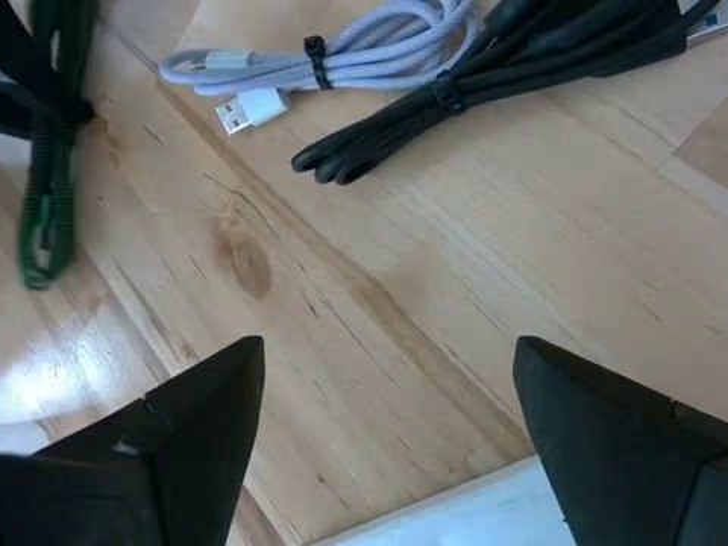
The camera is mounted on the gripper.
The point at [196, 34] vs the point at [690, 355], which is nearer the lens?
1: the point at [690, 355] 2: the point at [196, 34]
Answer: 1
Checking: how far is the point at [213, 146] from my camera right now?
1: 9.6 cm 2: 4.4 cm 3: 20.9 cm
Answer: 3
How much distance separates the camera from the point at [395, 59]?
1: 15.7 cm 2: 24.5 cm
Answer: 1
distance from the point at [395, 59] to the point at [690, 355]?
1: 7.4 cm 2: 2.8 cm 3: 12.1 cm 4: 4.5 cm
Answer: 3
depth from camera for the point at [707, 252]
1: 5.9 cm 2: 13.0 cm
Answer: 2
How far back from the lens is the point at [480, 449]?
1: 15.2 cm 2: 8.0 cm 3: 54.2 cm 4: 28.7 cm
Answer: 1
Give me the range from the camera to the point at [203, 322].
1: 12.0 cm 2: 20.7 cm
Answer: 2
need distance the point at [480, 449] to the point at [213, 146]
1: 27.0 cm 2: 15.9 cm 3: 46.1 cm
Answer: 2
